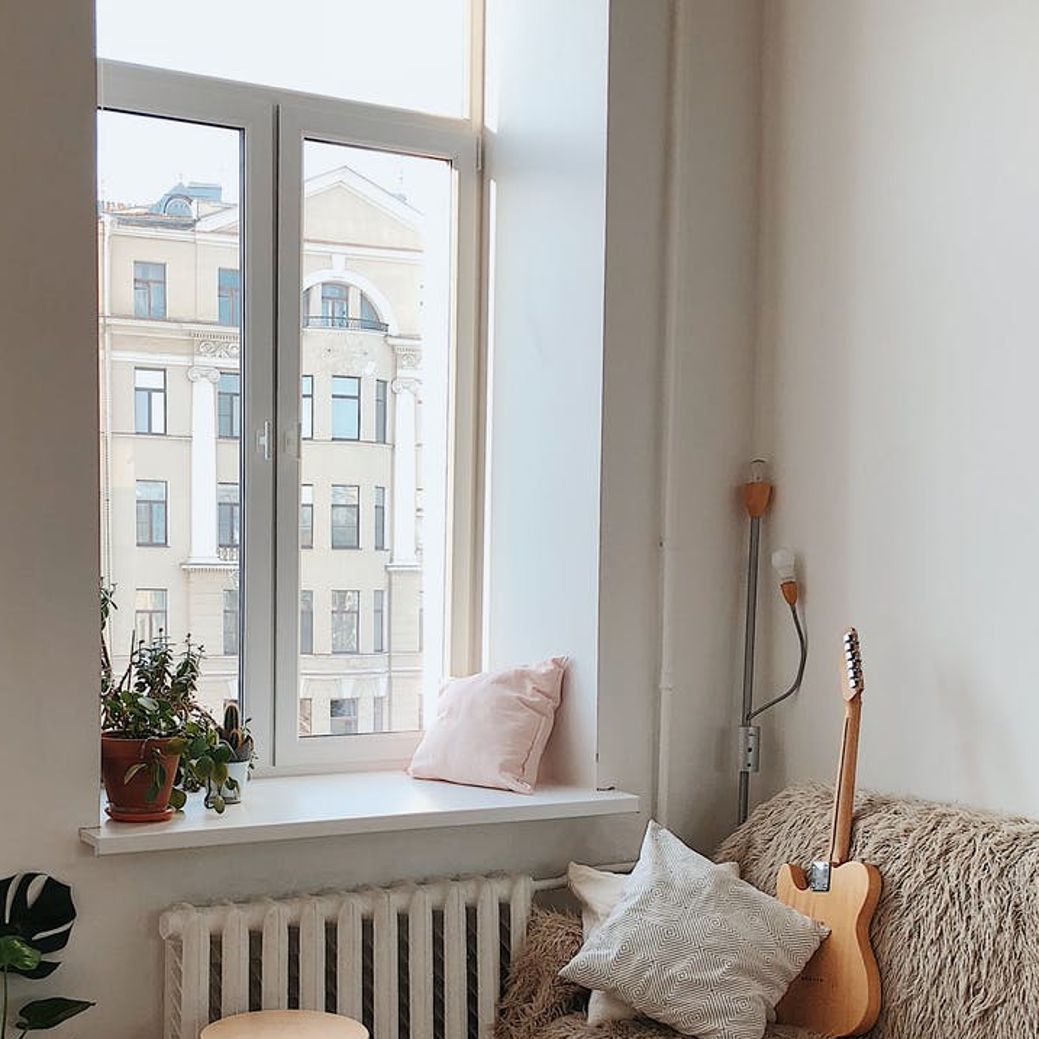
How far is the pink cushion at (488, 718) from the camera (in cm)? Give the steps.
Edge pixels: (409, 775), (568, 663)
True size ≈ 40.8 cm
Size in pixels = √((568 − 409)² + (775 − 663)²) = 194 px
Focal length ≈ 1500 px
Depth = focal length × true size / size in pixels = 1500 × 40.8 / 194 = 315.5 cm
